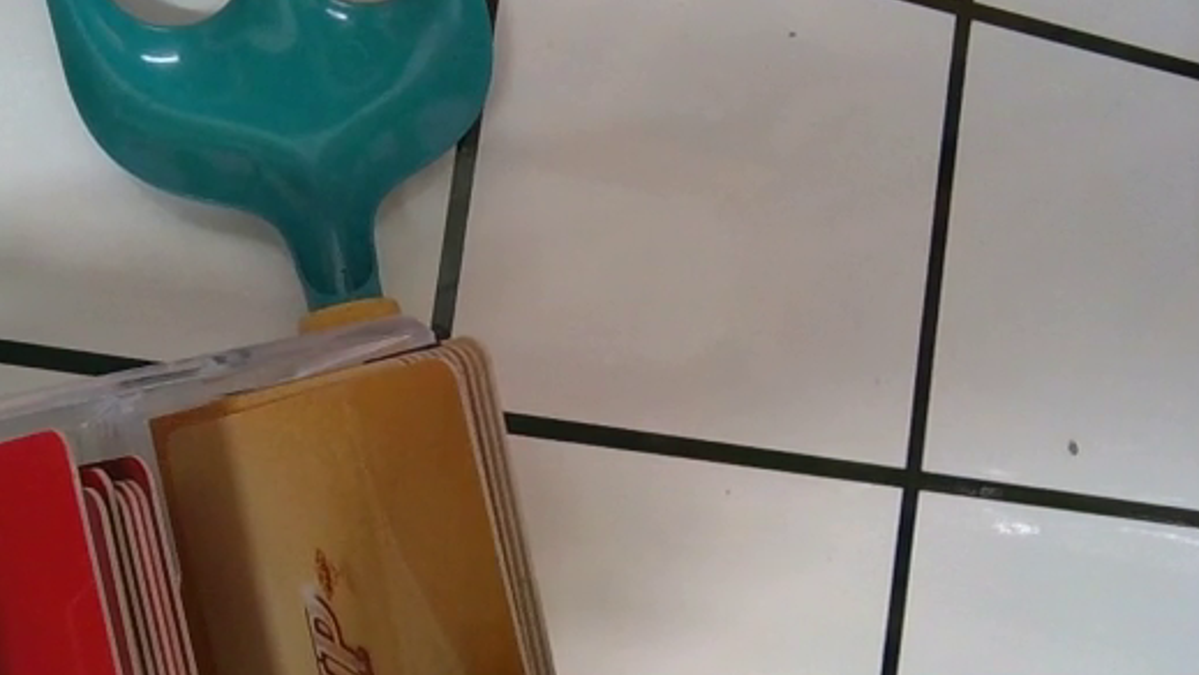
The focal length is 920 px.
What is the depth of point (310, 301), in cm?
15.7
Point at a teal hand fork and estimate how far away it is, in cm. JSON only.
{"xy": [287, 107], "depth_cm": 15.2}
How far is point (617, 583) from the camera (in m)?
0.173
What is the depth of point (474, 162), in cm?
16.8
